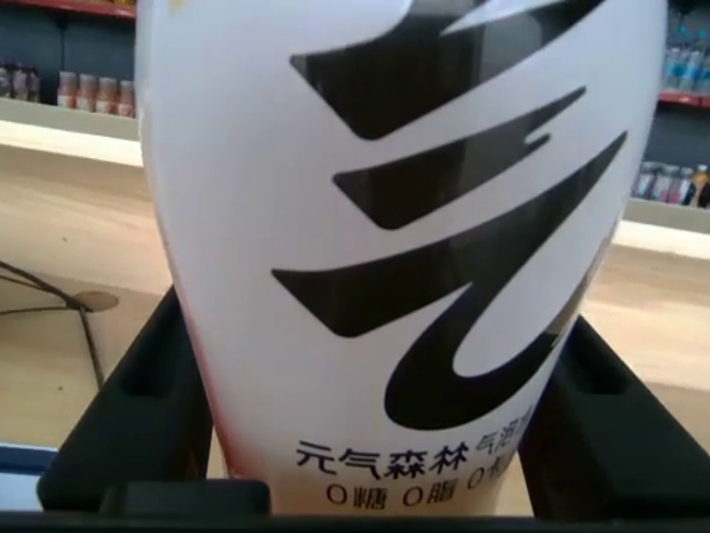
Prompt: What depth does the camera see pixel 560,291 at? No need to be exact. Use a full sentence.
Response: The z-distance from the camera to pixel 560,291 is 0.06 meters.

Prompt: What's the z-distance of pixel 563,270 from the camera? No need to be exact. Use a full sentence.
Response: The estimated depth of pixel 563,270 from the camera is 0.06 meters.

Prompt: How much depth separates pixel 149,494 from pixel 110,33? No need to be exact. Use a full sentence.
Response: Along the optical axis, pixel 110,33 lies beyond pixel 149,494 by 1.48 meters.

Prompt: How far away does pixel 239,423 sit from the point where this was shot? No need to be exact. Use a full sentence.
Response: The camera sees pixel 239,423 at a depth of 0.08 meters.

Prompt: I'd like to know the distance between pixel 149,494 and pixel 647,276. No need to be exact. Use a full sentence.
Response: The real-world distance between pixel 149,494 and pixel 647,276 is approximately 0.45 meters.

